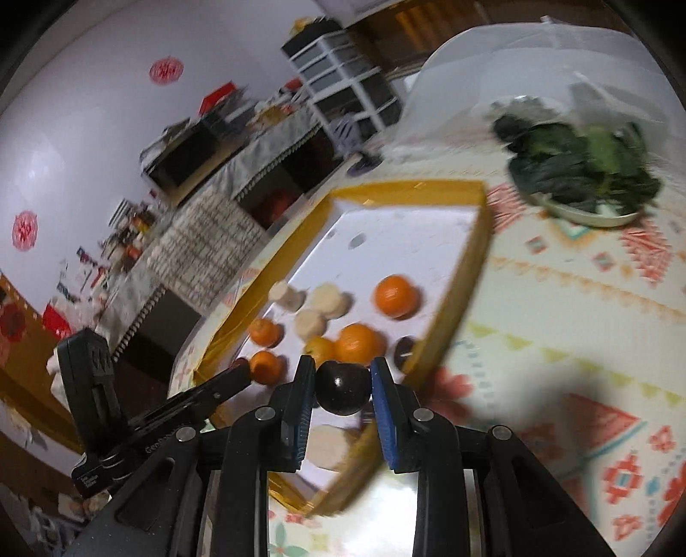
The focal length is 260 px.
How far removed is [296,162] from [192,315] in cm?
127.3

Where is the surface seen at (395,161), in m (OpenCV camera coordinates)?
(0.098, -0.237, 0.413)

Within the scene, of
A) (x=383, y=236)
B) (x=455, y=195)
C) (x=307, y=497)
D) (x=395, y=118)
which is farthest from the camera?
(x=395, y=118)

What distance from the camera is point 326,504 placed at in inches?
4.89

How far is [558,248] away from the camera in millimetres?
171

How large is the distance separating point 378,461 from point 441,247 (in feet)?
0.66

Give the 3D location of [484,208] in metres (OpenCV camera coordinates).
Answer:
(0.129, -0.078, 0.200)

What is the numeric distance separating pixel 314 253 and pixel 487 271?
22.6 centimetres

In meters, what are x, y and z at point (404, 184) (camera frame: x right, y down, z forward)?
(0.077, -0.131, 0.280)

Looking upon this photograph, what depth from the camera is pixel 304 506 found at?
12.6 cm

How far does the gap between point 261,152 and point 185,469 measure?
4.731 feet

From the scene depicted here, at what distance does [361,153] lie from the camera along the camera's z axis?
0.46 m

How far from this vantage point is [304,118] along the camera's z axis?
4.211ft

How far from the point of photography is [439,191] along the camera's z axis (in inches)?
10.10

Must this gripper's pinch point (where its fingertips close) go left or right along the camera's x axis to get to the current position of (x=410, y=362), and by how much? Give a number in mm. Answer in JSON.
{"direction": "right", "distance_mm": 41}

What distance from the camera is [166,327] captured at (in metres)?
1.41

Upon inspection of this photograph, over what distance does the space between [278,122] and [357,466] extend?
1.57 meters

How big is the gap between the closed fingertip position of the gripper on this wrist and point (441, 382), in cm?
8.7

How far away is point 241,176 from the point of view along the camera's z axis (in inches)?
45.58

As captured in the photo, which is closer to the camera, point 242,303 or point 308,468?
point 308,468

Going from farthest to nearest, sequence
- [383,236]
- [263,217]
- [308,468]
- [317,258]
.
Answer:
[263,217] → [317,258] → [383,236] → [308,468]

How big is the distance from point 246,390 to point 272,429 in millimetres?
214

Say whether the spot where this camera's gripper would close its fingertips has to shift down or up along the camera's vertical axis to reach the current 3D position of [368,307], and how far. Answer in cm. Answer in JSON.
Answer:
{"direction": "up", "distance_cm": 2.6}

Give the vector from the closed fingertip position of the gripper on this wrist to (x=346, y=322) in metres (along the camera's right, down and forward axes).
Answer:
(0.006, -0.011, 0.121)

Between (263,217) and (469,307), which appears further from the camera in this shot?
(263,217)

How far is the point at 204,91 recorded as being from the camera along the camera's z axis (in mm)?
1231

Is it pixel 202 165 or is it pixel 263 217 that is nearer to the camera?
pixel 202 165
